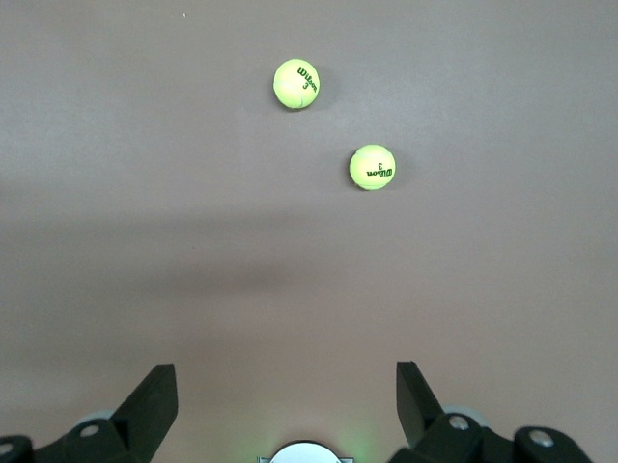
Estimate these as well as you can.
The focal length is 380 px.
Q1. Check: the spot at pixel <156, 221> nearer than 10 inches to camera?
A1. nope

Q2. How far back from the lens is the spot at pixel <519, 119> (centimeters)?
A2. approximately 58.7 centimeters

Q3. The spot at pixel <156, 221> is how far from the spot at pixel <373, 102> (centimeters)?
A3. approximately 40.7 centimeters

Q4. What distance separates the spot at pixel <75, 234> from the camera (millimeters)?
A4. approximately 640 millimeters

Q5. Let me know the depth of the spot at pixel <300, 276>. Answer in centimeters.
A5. approximately 64.9 centimeters

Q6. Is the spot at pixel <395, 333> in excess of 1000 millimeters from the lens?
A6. nope

